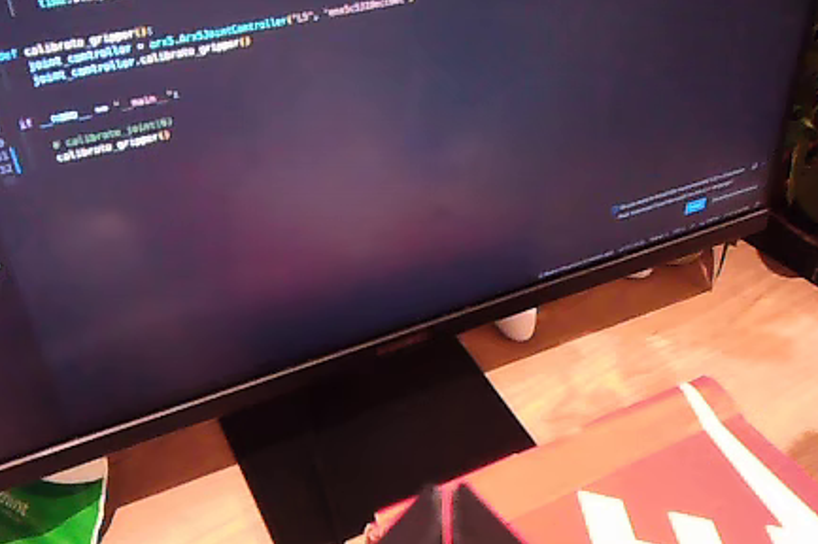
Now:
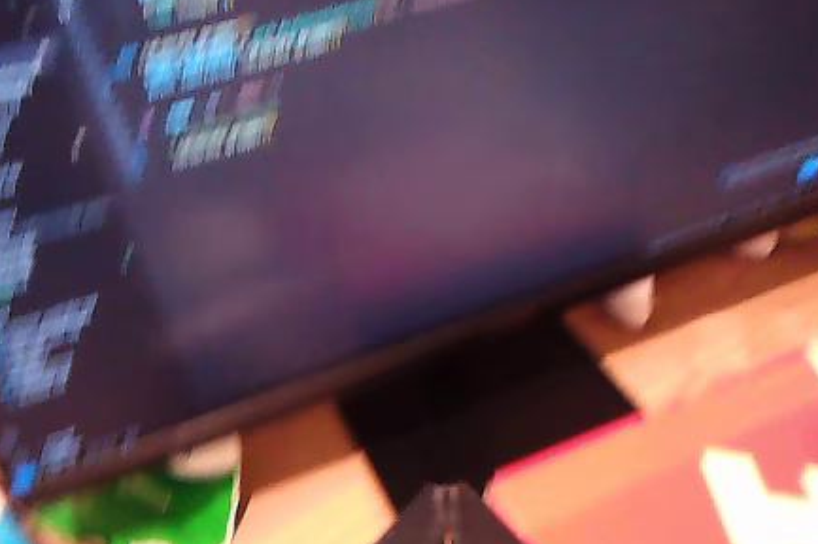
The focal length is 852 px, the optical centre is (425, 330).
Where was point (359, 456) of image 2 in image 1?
[235, 470]
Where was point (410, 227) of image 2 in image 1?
[307, 247]
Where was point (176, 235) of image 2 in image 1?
[53, 244]
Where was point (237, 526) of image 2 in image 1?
[99, 543]
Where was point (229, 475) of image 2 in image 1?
[95, 491]
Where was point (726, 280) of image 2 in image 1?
[607, 301]
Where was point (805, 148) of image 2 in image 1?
[691, 190]
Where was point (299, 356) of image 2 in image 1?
[181, 372]
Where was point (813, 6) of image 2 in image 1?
[709, 56]
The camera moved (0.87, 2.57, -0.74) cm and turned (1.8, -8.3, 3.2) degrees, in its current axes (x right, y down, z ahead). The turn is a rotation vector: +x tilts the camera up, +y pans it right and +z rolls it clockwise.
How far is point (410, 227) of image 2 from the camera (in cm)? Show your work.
In image 1: (307, 247)
Lens distortion: small
With the camera's turn undone = (307, 247) rotated by (-1.8, 8.3, -3.2) degrees = (428, 278)
Disparity in y = 278 - 227 = 51 px
Pixels from centre = 278 - 330 = -52 px
Depth = (focal length * move down - pixels from centre * move ahead) / disparity = (852 * 2.57 - (-52) * (-0.74)) / 51 = (2189.64 - 38.48) / 51 = 2151.16 / 51 = 42.2 cm
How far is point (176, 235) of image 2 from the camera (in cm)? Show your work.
In image 1: (53, 244)
Lens distortion: small
With the camera's turn undone = (53, 244) rotated by (-1.8, 8.3, -3.2) degrees = (190, 291)
Disparity in y = 291 - 235 = 56 px
Pixels from centre = 291 - 330 = -39 px
Depth = (focal length * move down - pixels from centre * move ahead) / disparity = (852 * 2.57 - (-39) * (-0.74)) / 56 = (2189.64 - 28.86) / 56 = 2160.78 / 56 = 38.6 cm
